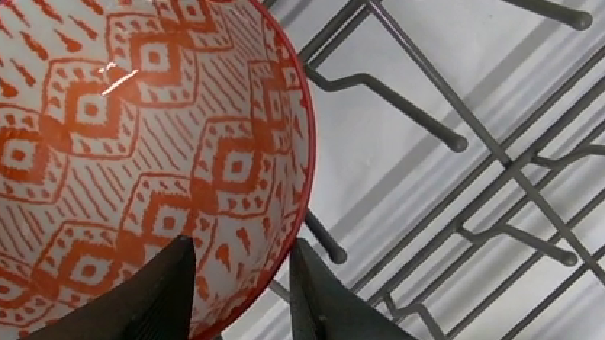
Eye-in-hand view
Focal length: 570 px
With the gripper as reference, the bowl @ column 122, row 111 sits to the left.
With the gripper as reference, the rack @ column 518, row 162 sits to the right.
The approach-axis offset between the TCP and the bowl @ column 122, row 111 is 6.1 cm.
Only counting the approach direction, the rack @ column 518, row 162 is forward of the fingertip plane by 10.1 cm.
